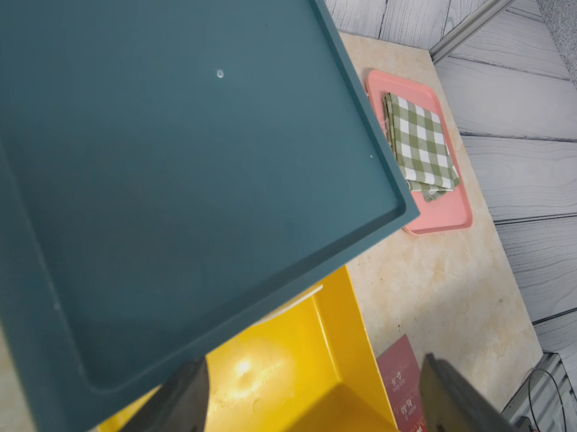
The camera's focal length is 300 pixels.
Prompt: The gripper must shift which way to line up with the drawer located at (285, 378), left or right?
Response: left

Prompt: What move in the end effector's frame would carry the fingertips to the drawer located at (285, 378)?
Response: 1.9 centimetres to the left; 18.8 centimetres down; 12.0 centimetres forward

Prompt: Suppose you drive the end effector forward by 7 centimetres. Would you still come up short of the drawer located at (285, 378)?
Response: yes

